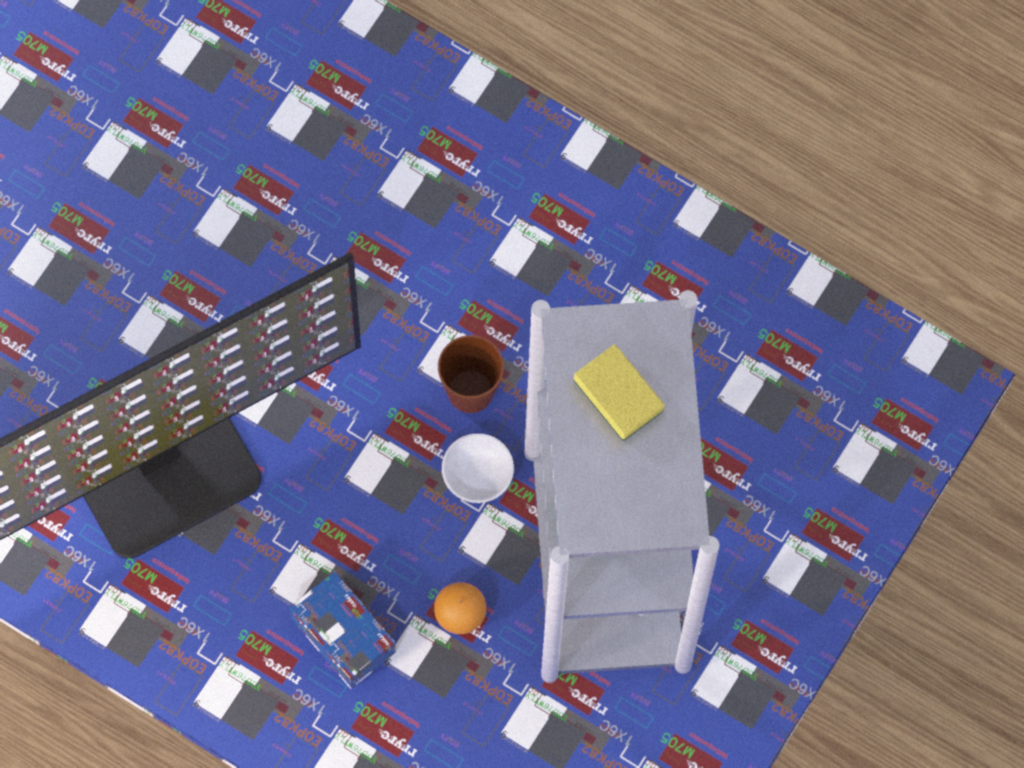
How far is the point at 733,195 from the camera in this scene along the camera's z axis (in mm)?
6474

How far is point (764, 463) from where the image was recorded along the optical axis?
5437mm

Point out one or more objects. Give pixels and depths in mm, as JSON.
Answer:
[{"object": "bowl", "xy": [477, 468], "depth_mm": 5426}, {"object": "box", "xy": [342, 629], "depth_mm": 5300}]

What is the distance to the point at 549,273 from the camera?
551.1cm

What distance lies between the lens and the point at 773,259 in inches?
217.34

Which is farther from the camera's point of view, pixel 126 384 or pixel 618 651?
pixel 618 651

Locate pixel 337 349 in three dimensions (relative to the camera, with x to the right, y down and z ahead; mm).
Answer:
(-227, -45, 5328)

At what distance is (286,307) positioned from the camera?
199.15 inches

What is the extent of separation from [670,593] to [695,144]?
1.58 metres

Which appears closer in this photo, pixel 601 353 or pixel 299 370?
pixel 601 353

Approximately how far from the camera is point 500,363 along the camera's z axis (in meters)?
5.36

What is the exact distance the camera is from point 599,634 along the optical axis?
210.62 inches

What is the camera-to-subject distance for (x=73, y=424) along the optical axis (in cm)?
502.5

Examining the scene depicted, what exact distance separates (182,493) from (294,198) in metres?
0.44

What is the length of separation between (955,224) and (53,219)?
162.0cm

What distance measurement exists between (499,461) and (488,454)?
18mm

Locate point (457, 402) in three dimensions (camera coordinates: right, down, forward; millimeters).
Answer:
(-72, 24, 5396)

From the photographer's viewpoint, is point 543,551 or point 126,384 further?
point 543,551
